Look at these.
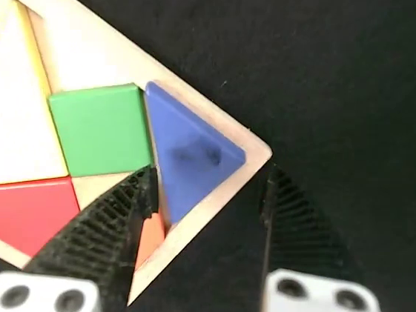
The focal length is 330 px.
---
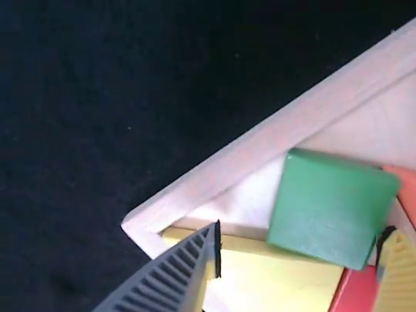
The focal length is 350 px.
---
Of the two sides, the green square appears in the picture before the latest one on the left.
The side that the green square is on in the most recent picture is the right.
